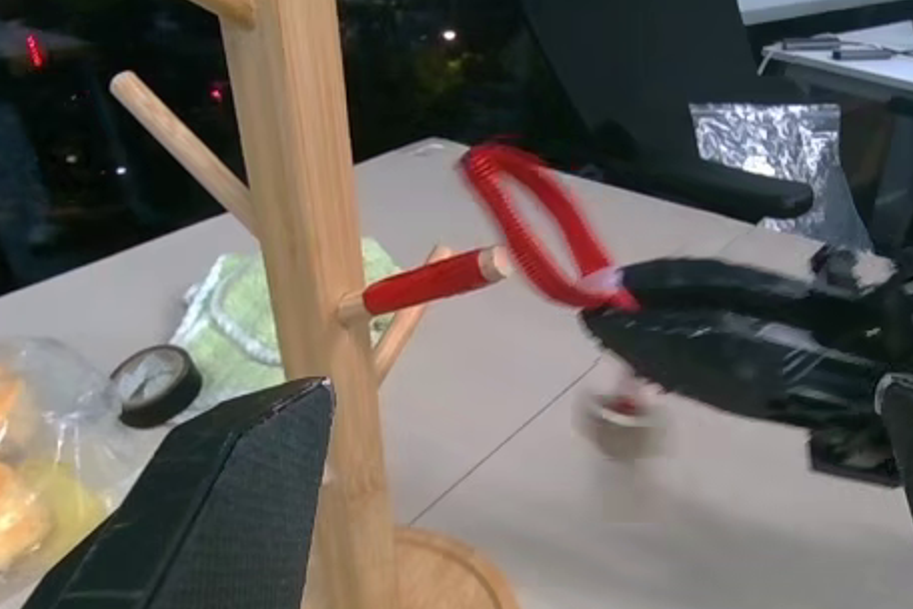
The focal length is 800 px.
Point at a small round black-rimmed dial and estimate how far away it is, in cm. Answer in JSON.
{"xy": [153, 383], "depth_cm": 48.4}
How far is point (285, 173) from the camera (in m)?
0.211
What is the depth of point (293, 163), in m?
0.211
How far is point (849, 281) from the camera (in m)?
0.233
